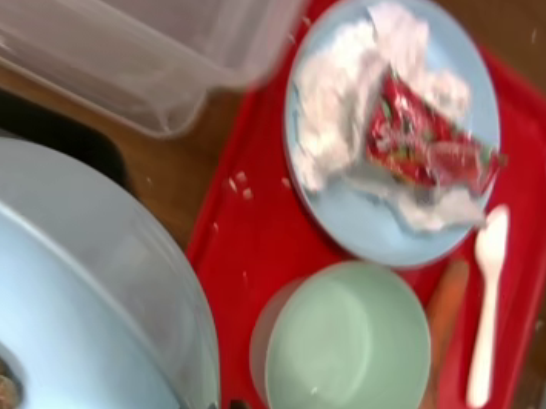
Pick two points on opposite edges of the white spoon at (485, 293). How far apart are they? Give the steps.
Physical span ≈ 15.8 cm
Edge pixels: (473, 407), (495, 209)
Apparent span = √((495 − 473)² + (407 − 209)²) = 199 px
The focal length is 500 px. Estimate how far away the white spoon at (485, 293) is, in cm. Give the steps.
Distance from the camera = focal length × physical span ÷ apparent span = 500 × 15.8 ÷ 199 = 39.7 cm
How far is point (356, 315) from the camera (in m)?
0.346
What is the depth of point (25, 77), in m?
0.263
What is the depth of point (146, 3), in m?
0.284
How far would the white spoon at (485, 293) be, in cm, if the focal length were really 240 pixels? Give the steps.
Distance from the camera = focal length × physical span ÷ apparent span = 240 × 15.8 ÷ 199 = 19.1 cm
